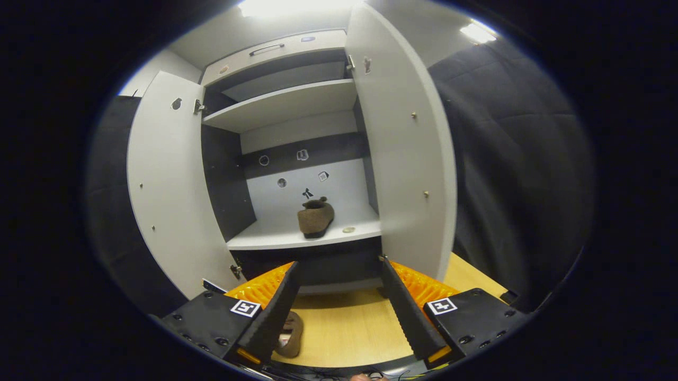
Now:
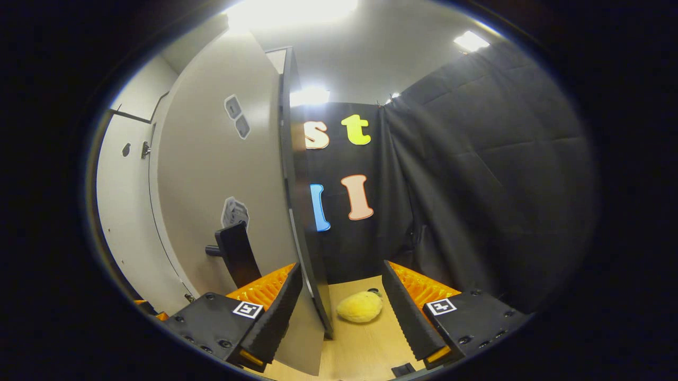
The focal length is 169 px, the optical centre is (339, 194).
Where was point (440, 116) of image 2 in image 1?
[461, 91]
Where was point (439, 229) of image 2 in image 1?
[469, 189]
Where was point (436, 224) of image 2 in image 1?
[466, 184]
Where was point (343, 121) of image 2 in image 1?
hidden
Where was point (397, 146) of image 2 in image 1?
hidden
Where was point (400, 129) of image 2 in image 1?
hidden
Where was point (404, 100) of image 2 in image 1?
hidden
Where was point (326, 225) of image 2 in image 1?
hidden
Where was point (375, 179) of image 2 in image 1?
hidden
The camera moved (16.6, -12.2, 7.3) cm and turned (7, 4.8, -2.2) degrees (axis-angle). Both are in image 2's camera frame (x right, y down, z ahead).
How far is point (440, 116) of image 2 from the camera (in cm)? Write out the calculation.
In image 1: (461, 91)
Lens distortion: too large to triangulate
Depth by eye ~ 69.5 cm
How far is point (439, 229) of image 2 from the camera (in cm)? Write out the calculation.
In image 1: (469, 189)
Lens distortion: too large to triangulate
Depth by eye ~ 77.2 cm
